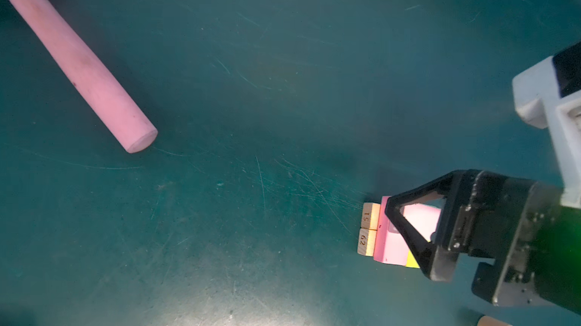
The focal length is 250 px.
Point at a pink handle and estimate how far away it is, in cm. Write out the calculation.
Location: (91, 77)
Edges: (67, 76), (94, 54)
Span in the image = √((94 - 67)² + (76 - 54)²) = 35 px
True span ≈ 2.1 cm
Depth = focal length × true span / span in the image = 250 × 2.1 / 35 = 15.0 cm
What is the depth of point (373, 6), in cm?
25.9
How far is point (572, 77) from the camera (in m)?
0.135
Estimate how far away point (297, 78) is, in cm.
23.5
